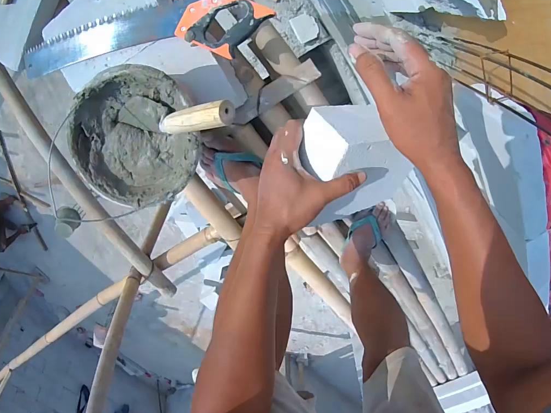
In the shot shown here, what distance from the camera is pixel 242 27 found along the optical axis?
513mm

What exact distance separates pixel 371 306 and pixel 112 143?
0.608 m

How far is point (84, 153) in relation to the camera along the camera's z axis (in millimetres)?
518

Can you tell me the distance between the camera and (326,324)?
137.33 inches

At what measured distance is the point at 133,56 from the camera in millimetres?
564

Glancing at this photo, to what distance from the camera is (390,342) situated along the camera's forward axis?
0.581m

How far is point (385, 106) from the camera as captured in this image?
0.875ft

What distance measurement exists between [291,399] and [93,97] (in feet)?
1.805

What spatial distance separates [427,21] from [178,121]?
2.161 ft

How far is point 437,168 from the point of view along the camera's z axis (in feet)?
0.885

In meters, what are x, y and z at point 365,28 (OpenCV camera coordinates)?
(0.081, -0.175, 0.284)

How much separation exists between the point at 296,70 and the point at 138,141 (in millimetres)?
339

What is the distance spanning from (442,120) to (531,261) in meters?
0.635

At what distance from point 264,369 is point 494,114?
0.567 meters

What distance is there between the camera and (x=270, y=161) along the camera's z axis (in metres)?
0.416

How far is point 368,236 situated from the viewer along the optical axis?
35.55 inches

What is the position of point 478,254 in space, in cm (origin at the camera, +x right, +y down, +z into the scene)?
(18.3, 4.0, 26.2)

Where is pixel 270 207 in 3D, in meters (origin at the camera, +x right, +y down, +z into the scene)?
(-0.006, 0.001, 0.392)
